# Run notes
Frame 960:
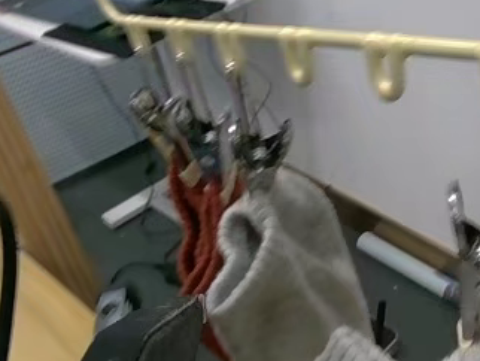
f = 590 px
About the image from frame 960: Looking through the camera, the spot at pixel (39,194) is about 60 cm away.
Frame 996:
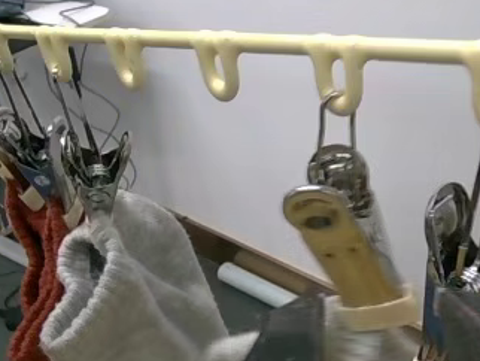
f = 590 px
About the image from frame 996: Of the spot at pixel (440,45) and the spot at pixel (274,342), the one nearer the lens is the spot at pixel (274,342).
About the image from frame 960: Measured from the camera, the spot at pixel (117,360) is 8 cm away.
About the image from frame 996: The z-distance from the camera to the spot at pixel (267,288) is 130 cm.
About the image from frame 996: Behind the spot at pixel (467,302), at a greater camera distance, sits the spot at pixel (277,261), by 123 cm.
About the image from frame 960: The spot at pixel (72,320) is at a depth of 50 cm.
